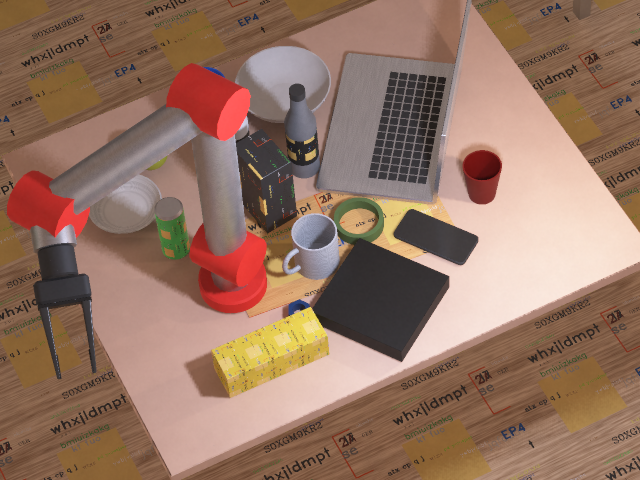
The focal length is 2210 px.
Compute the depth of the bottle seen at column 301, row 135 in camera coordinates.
approx. 4.12 m
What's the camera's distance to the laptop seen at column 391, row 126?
approx. 4.27 m
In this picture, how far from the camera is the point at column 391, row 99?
approx. 4.31 m
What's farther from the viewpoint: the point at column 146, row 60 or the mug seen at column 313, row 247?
the point at column 146, row 60
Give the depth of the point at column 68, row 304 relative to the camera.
approx. 3.71 m
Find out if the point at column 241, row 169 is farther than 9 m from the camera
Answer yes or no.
no
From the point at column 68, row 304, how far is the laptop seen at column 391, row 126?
approx. 0.86 m
